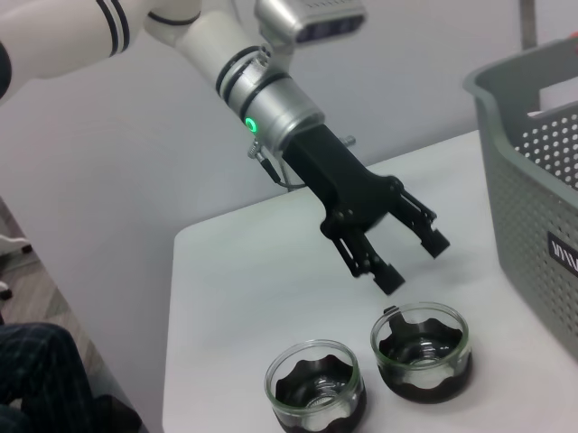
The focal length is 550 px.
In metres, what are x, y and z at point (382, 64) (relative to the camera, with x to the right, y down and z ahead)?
(0.123, -0.216, 0.767)

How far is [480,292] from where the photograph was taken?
1.720 ft

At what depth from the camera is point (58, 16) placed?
390 millimetres

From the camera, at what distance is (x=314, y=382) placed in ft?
1.513

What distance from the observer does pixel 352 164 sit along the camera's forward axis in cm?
46.9

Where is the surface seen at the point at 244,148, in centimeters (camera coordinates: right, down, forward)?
(-7.3, -10.3, 79.0)

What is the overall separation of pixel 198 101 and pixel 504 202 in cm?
44.2

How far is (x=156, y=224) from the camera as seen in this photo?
2.723 feet

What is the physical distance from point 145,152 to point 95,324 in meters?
0.324

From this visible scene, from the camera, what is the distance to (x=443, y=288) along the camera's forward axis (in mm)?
544

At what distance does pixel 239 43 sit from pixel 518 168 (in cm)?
25.8

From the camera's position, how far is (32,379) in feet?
4.085

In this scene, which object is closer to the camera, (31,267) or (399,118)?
(399,118)

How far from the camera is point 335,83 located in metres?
0.768

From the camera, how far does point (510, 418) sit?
0.404m

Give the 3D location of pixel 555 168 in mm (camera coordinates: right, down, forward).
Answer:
(255, -50, 539)

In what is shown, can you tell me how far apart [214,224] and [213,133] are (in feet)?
0.443

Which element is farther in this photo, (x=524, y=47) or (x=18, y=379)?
(x=18, y=379)

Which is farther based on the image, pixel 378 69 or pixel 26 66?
pixel 378 69

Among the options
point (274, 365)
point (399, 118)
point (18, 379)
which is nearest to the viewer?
point (274, 365)

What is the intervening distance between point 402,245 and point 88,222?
1.530 feet

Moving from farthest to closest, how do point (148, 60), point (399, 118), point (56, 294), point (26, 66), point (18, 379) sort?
point (56, 294) > point (18, 379) > point (399, 118) > point (148, 60) > point (26, 66)

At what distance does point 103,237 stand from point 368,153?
1.383 feet
